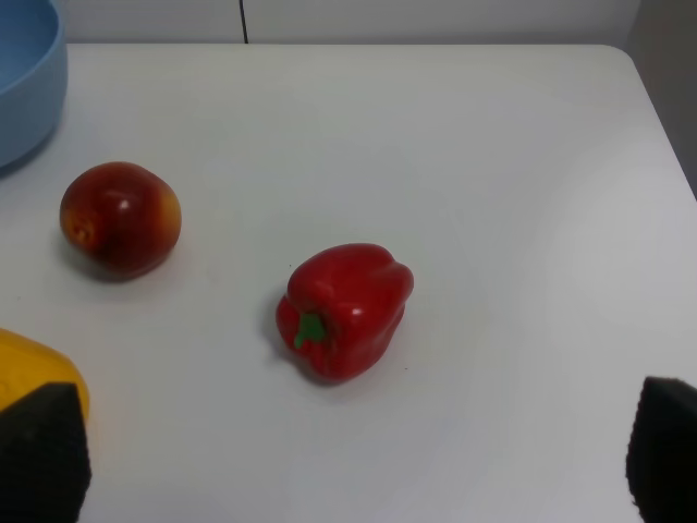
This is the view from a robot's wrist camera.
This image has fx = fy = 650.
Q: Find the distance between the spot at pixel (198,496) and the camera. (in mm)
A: 373
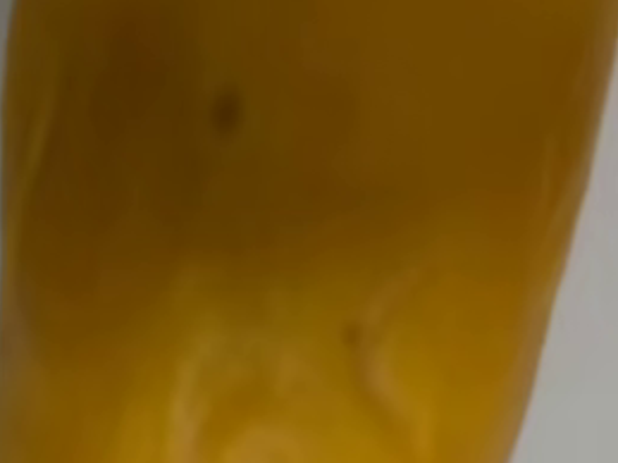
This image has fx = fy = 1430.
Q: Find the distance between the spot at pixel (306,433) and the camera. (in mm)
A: 122
